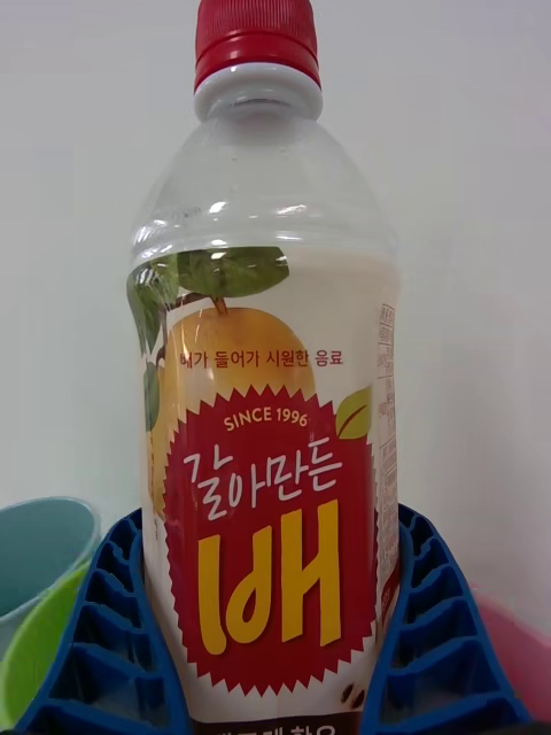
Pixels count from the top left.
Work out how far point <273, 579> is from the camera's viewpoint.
83 millimeters.
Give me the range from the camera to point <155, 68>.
Roughly 385 millimeters.
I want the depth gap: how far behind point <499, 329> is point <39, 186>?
That's about 82 millimeters.
